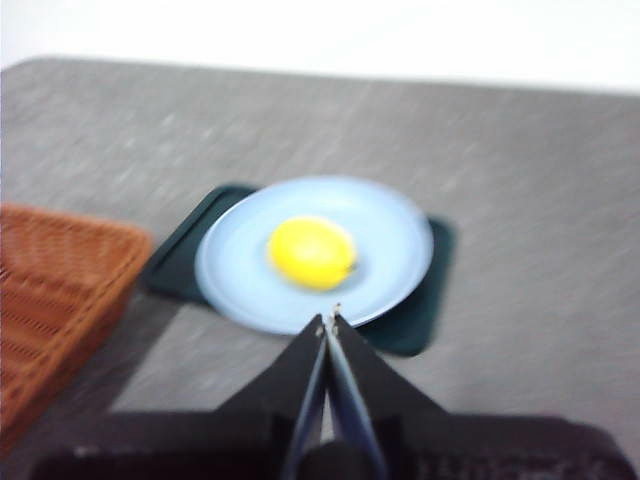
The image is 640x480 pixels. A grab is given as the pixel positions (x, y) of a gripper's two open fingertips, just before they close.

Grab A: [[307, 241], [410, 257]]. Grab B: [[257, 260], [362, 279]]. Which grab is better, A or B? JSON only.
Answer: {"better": "B", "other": "finger_hits_object"}

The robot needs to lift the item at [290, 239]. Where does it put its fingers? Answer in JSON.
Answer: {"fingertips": [[261, 259], [363, 262]]}

